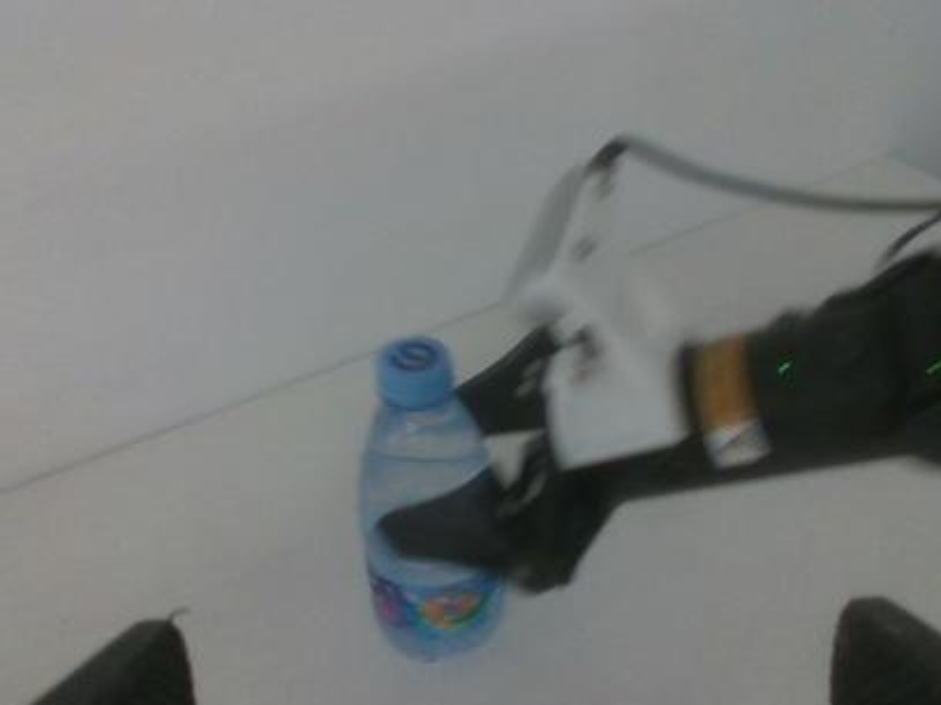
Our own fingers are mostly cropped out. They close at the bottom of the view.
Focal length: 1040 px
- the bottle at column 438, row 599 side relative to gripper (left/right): Left
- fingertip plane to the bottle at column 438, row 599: 0.31 metres
